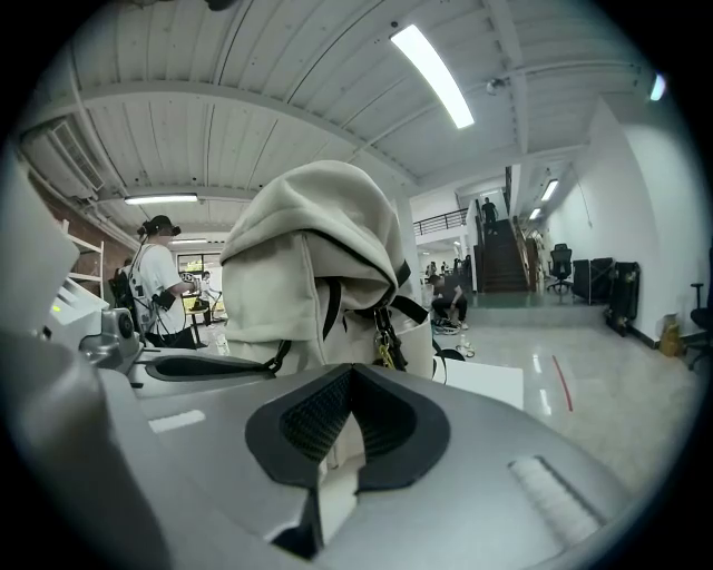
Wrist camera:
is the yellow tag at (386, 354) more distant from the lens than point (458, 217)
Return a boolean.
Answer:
False
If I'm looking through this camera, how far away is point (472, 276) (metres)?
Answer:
3.80
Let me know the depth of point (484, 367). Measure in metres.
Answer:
0.33
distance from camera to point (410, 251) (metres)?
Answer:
3.20
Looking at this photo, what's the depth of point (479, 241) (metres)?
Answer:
3.60
